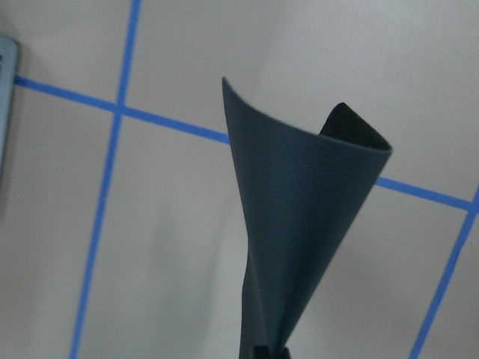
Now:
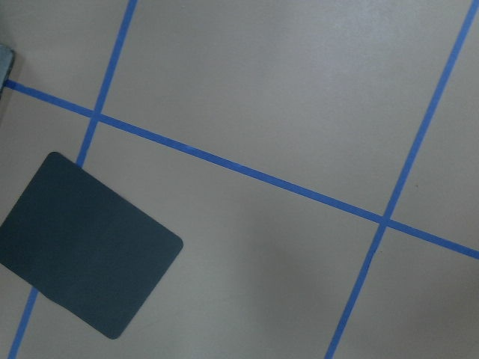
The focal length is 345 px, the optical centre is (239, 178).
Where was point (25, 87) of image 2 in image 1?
[38, 83]
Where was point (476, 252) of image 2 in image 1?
out of view
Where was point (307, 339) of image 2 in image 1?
[381, 345]
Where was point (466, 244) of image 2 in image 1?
out of view
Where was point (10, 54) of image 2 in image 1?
[14, 46]
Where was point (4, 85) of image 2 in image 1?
[15, 83]
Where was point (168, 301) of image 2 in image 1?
[221, 308]
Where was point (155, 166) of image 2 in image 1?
[192, 162]
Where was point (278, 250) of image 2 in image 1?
[343, 248]
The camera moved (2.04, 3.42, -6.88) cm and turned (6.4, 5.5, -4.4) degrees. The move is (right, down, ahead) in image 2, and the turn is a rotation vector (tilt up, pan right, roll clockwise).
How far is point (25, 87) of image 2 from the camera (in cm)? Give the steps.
In image 1: (38, 83)
Lens distortion: small
Without the rotation = (38, 83) rotated by (-6.4, -5.5, 4.4) degrees = (4, 102)
Parallax in x = 4 − 25 = -21 px
Pixels from centre = 4 − 239 = -235 px
Depth = (focal length × move right − pixels from centre × move ahead) / parallax = (345 × 2.04 − (-235) × (-6.88)) / (-21) = (703.8 − 1616.8) / (-21) = -913 / (-21) = 43.5 cm
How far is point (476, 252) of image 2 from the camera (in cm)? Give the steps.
In image 1: out of view, so can't triangulate
Depth by eye ≈ 44.8 cm
